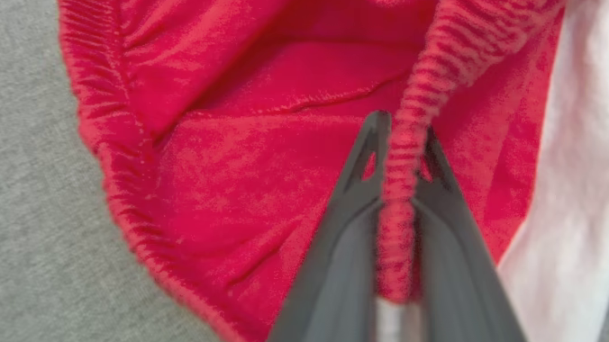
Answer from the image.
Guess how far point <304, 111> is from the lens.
14.7 cm
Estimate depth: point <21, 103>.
15.1 cm
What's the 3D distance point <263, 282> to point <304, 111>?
5.4 cm
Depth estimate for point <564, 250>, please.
9.8 cm
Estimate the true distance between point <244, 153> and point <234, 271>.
3.3 cm
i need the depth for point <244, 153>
13.7 cm
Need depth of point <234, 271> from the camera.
12.7 cm
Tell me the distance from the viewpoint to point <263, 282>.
12.6 cm
